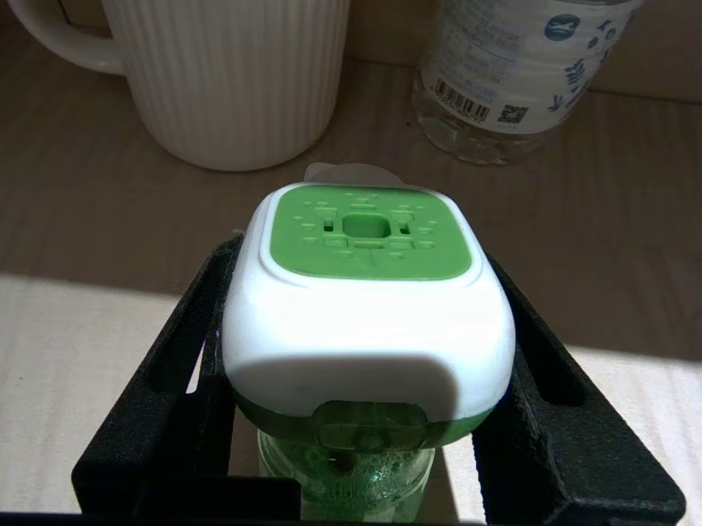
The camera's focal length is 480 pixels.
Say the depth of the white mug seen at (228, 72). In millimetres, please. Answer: I'd say 156mm.
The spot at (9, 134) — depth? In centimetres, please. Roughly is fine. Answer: It's roughly 19cm from the lens.
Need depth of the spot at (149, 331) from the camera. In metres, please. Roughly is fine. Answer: 0.16m or so.
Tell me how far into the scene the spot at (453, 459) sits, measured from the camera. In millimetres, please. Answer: 157mm from the camera.
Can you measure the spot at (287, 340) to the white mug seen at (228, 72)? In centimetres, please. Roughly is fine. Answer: Looks like 12cm.
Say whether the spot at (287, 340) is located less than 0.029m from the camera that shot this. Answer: No.
